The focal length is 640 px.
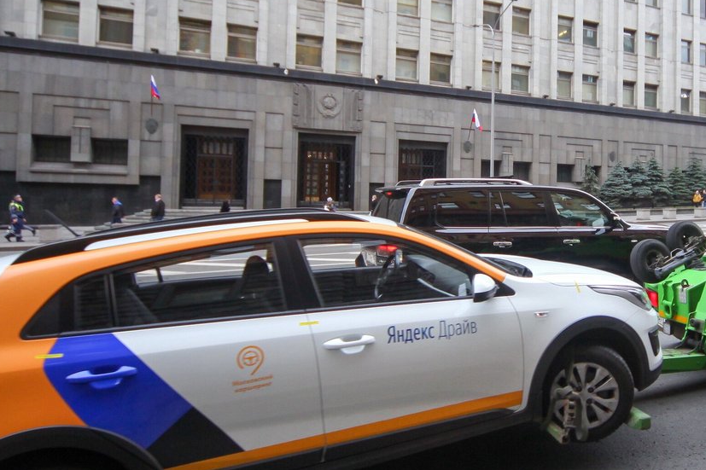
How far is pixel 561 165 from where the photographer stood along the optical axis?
3393 centimetres

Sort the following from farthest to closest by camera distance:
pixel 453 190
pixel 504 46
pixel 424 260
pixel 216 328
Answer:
pixel 504 46 > pixel 453 190 > pixel 424 260 > pixel 216 328

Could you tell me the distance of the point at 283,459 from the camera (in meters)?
3.42

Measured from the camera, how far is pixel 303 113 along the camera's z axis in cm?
2895

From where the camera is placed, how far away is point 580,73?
3400 centimetres

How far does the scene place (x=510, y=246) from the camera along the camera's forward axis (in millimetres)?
8935

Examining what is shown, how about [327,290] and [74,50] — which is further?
[74,50]

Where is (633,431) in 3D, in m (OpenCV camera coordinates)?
(2.15, 1.51, 4.61)

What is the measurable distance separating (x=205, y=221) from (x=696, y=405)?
420cm

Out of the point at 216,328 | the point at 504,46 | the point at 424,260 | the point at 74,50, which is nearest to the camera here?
the point at 216,328

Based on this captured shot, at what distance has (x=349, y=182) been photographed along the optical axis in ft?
99.4

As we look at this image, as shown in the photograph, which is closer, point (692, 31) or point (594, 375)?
point (594, 375)

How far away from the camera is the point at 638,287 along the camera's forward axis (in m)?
4.54

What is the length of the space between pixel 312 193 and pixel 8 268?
87.2ft

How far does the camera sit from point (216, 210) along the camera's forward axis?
2773 cm

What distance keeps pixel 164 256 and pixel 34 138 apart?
2653 centimetres

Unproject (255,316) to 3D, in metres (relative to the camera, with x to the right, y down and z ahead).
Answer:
(-0.48, 0.42, 3.50)

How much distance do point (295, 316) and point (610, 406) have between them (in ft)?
7.31

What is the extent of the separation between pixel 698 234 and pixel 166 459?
18.0ft

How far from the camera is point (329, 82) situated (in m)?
29.2

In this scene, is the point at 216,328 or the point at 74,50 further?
the point at 74,50

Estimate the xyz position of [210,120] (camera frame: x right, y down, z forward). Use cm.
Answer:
(-572, -481, 2817)

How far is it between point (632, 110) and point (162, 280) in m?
36.9
